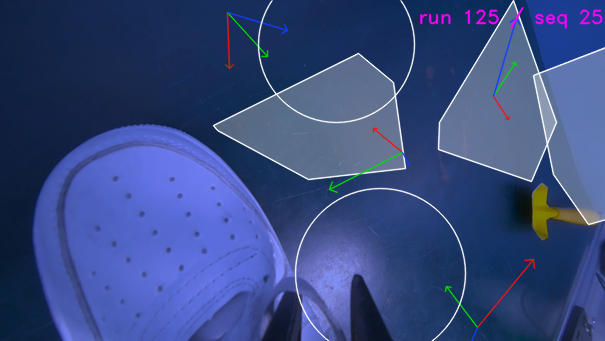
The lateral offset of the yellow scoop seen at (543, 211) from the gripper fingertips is 31.8 centimeters right.
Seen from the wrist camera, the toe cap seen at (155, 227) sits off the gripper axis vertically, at 1.0 centimeters up.
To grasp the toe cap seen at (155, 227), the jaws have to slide left.
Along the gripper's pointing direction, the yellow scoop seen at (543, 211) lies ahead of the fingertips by 20.4 centimeters.
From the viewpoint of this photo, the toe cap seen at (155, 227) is 10.4 centimeters away.
